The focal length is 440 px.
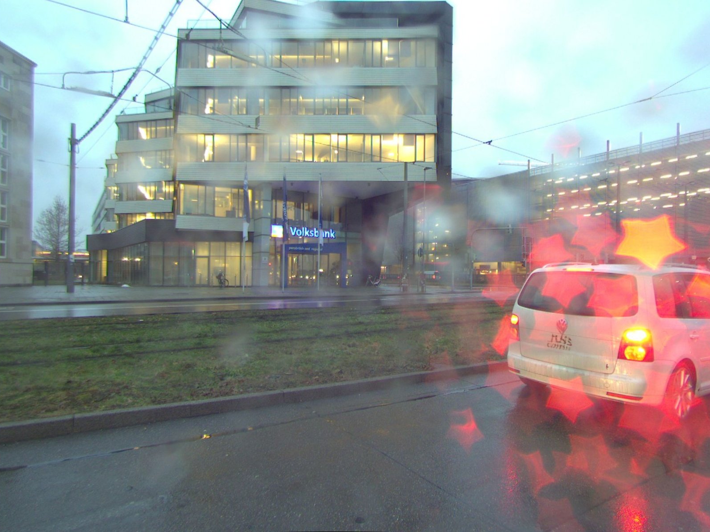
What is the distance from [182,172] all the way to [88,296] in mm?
19434

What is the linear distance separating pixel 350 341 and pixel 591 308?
4365 millimetres

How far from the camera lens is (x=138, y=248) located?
129 ft

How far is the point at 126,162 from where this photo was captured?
57.5m

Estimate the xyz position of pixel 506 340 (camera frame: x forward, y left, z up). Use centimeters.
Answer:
(546, -187, -88)

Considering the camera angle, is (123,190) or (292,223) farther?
(123,190)

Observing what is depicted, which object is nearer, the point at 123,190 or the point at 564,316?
the point at 564,316

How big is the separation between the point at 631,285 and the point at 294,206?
134 feet

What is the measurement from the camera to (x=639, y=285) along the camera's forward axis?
14.8 feet

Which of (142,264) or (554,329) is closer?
(554,329)

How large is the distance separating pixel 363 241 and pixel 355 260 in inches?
78.4

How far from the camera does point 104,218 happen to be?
73634mm

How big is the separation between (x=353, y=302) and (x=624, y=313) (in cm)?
1393

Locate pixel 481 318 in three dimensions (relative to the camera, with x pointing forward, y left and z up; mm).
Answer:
(12580, -3587, -1443)

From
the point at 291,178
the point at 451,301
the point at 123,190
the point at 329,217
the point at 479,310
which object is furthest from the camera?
the point at 123,190

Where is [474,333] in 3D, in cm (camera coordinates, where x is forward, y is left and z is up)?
(939, -252, -138)

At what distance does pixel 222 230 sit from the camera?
3712 cm

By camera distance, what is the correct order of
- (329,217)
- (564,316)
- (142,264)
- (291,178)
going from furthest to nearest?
(329,217) > (142,264) > (291,178) > (564,316)

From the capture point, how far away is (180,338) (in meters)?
8.45

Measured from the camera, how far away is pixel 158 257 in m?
37.6

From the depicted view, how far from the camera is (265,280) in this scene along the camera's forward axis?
118ft

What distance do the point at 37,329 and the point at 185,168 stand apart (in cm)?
2753

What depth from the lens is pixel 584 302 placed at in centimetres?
479
